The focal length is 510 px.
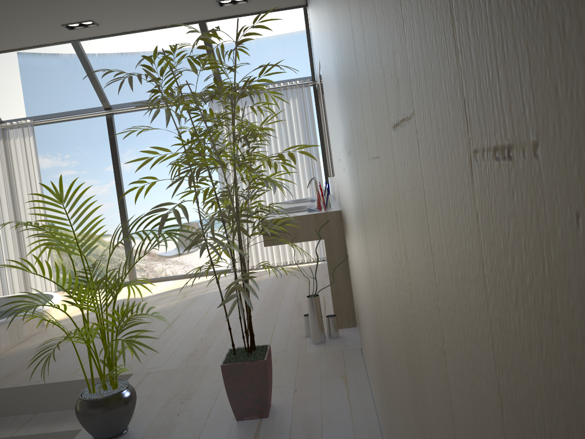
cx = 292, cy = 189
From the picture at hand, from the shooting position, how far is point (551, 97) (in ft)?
0.78

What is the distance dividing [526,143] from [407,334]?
2.12 feet

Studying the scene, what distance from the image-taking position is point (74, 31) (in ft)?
16.5

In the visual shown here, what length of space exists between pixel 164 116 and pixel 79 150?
107 inches

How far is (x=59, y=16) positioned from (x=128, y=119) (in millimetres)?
11541

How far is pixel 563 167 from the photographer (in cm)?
23

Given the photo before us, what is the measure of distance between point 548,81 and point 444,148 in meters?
0.21

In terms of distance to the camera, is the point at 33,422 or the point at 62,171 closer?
the point at 33,422

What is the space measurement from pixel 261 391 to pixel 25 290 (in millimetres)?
4867

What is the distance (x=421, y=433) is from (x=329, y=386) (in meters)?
1.71

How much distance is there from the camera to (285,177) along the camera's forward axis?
5810mm

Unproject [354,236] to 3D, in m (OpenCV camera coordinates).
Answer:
(0.26, 0.20, 2.10)

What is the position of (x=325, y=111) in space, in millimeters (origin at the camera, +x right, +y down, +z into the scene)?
(255, -595, 3864)

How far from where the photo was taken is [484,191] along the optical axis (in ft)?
1.15

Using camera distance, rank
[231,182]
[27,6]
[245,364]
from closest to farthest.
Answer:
1. [245,364]
2. [27,6]
3. [231,182]

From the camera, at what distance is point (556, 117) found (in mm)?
234

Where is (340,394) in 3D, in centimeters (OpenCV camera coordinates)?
(22, 95, 236)

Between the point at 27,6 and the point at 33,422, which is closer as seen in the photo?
the point at 33,422

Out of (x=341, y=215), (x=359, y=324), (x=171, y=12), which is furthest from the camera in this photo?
(x=171, y=12)

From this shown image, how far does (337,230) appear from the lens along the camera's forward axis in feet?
10.8

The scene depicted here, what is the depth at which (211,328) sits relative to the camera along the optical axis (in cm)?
373

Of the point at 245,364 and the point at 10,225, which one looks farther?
the point at 10,225

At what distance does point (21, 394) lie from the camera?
3035 mm
